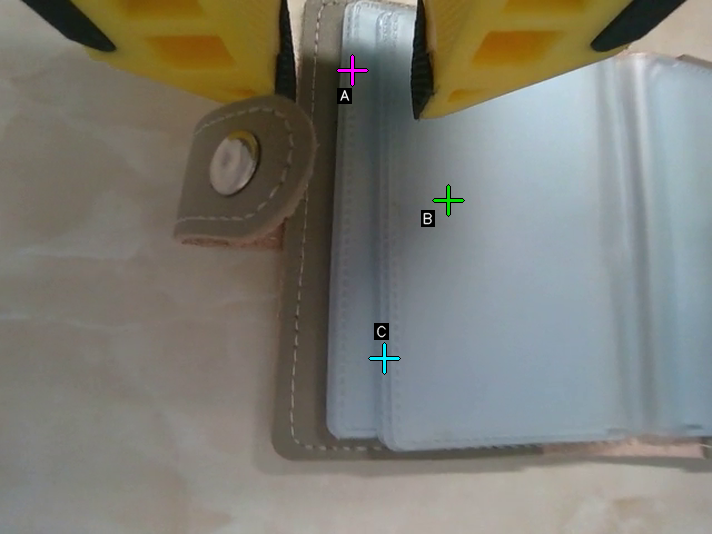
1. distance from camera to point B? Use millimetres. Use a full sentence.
Point B appears at a camera distance of 94 millimetres.
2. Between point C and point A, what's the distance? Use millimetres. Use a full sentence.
The straight-line distance between point C and point A is 61 millimetres.
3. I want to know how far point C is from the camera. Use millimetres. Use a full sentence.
Measured from the camera, point C is 85 millimetres away.
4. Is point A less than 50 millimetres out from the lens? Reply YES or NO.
NO.
